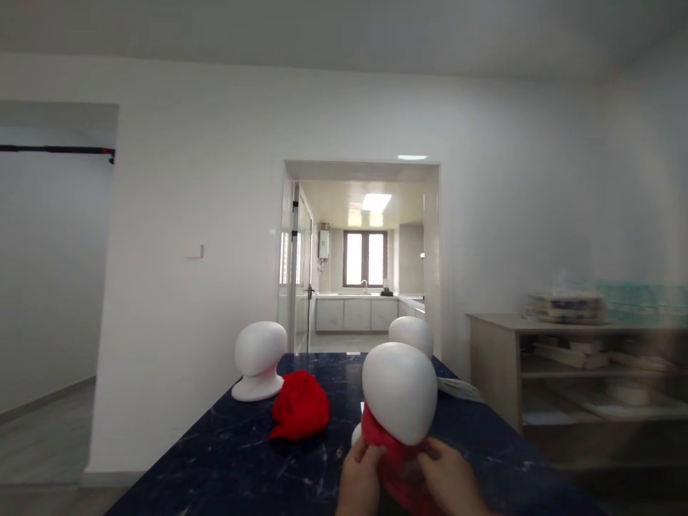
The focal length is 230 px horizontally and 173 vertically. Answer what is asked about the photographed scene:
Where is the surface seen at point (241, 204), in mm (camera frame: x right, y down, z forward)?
(-517, -360, 1186)

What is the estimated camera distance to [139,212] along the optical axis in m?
1.183

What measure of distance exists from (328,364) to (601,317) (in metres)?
1.241

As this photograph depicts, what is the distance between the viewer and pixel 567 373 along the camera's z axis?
0.931 m

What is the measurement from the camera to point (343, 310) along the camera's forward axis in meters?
4.190

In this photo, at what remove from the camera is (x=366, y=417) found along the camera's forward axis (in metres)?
0.452

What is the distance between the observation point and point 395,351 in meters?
0.500

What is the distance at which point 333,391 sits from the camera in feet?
2.425

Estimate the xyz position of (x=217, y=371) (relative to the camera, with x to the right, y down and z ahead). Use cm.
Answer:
(-58.9, 70.1, 105.2)

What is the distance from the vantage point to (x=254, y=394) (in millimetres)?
696

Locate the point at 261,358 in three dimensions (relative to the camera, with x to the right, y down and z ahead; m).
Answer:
(-0.261, 0.422, 0.712)

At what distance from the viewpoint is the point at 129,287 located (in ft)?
3.813

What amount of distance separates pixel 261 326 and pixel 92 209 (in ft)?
4.245

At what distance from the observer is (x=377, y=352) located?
20.46 inches

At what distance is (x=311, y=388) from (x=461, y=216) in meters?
1.685
